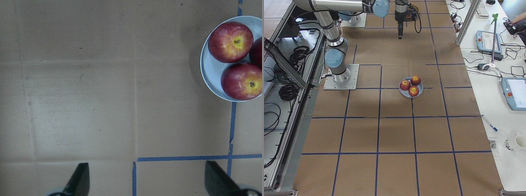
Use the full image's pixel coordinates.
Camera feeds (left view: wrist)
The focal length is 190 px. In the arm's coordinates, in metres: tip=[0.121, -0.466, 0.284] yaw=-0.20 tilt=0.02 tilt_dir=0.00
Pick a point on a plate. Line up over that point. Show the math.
Plate: pixel (210, 69)
Going straight down, the gripper lands at: (136, 111)
Offset right in the image ≈ 0.167 m
Offset up in the image ≈ 0.093 m
Image right, in the arm's axes = (cos(yaw), sin(yaw)) = (cos(-0.20), sin(-0.20)) = (0.980, -0.199)
Image up, in the arm's axes = (-sin(yaw), cos(yaw)) = (0.199, 0.980)
Move = offset right × image right + offset up × image up = 0.167 × (0.980, -0.199) + 0.093 × (0.199, 0.980) = (0.182, 0.058) m
Goal = tip + move = (0.121, -0.466) + (0.182, 0.058) = (0.303, -0.408) m
Length of the move = √(0.182² + 0.058²) = 0.191 m
Lined up before the move (within 0.02 m)? 0.191 ≥ 0.02, so no
